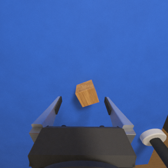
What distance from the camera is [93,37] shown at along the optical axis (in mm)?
161

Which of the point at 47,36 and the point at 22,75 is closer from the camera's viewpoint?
the point at 47,36

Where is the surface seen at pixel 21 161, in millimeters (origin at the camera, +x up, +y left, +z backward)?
(-424, 342, -423)

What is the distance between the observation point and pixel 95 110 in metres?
0.255

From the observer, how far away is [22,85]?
21.0 centimetres

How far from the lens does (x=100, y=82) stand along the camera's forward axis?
20.8 cm

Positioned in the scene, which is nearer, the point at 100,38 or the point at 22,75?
the point at 100,38

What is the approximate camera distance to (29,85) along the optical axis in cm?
20.9

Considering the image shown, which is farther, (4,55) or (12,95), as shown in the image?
(12,95)

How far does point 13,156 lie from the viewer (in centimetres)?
39.6

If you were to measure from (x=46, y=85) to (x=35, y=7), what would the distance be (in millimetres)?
162

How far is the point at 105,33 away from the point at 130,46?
0.062 m

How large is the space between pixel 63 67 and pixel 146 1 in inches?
7.90

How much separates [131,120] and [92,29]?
1.028ft

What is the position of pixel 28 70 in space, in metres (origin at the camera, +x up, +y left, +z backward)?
(0.034, 0.138, -0.190)

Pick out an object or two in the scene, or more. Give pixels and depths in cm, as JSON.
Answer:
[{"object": "block", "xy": [86, 93], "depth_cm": 17.3}]

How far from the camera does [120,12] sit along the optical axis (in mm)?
143

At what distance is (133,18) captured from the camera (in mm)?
147
